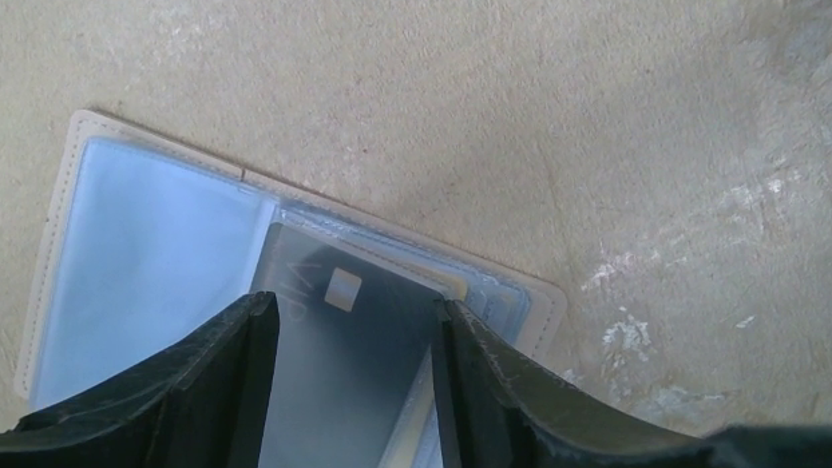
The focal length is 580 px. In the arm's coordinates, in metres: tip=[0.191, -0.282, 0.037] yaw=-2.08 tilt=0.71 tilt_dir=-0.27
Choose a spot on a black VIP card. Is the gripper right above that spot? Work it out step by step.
Black VIP card: pixel (356, 309)
Where the gripper would land: (370, 287)
Error right in the image ~ -0.004 m
Error up in the image ~ -0.008 m
Image right, in the arm's axes = (cos(yaw), sin(yaw)) = (cos(-2.08), sin(-2.08)) = (-0.487, -0.873)
Image up, in the arm's axes = (-sin(yaw), cos(yaw)) = (0.873, -0.487)
Move = error right * image right + error up * image up = -0.004 * (-0.487, -0.873) + (-0.008) * (0.873, -0.487) = (-0.005, 0.007) m
New position = tip + move = (0.191, -0.282) + (-0.005, 0.007) = (0.186, -0.275) m
Length of the move = sqrt((-0.005)**2 + 0.007**2) = 0.009 m
Lined up (within 0.02 m)? 0.009 < 0.02, so yes
